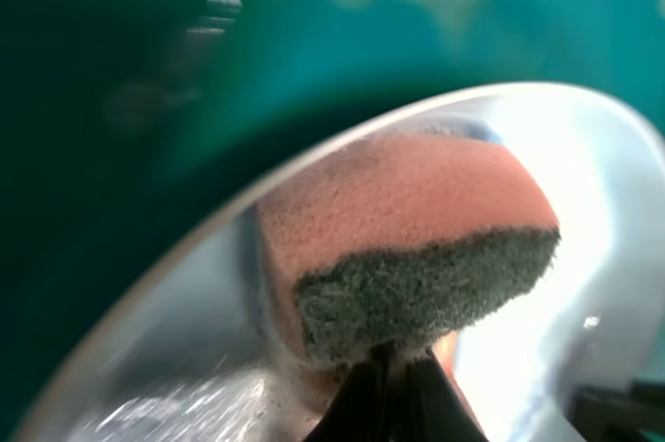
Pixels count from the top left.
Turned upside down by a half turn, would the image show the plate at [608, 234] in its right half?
No
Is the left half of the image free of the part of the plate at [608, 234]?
Yes
